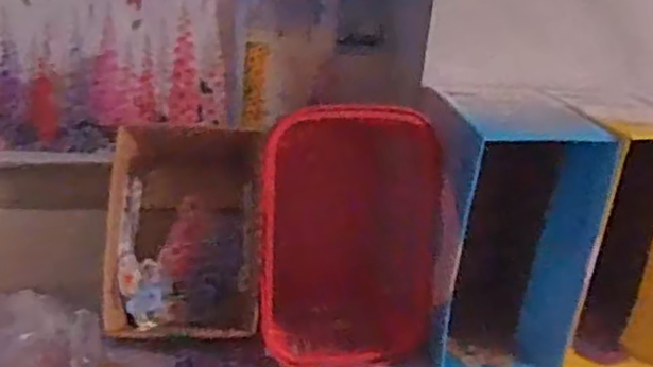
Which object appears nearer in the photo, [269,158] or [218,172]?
[269,158]

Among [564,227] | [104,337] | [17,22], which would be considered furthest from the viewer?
[17,22]

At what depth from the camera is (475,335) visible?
0.642 meters

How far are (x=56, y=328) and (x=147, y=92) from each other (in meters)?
0.262

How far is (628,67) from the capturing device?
2.325 feet

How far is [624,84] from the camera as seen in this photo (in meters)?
0.710

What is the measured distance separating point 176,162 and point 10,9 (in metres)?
0.224

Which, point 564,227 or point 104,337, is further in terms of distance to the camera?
point 564,227

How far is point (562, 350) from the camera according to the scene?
1.987 feet

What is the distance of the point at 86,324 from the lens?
0.546 meters

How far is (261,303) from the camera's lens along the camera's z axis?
57.5cm

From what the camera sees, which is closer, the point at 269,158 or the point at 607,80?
the point at 269,158

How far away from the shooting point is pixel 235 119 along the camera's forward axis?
71.6cm

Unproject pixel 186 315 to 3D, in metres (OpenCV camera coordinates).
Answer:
(-0.123, 0.116, 0.611)

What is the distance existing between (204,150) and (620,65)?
423 millimetres

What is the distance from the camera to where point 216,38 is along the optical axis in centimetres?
69.4

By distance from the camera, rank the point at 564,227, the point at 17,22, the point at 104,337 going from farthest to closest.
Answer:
the point at 17,22 → the point at 564,227 → the point at 104,337

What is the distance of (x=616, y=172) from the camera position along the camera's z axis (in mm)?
548

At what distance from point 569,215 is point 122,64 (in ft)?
1.444

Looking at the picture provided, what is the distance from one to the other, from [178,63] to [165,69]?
15mm

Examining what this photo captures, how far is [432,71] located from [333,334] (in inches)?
10.33

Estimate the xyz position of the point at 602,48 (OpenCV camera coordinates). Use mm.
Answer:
(274, -135, 700)

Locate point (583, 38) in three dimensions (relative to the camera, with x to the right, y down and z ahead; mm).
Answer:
(253, -143, 693)
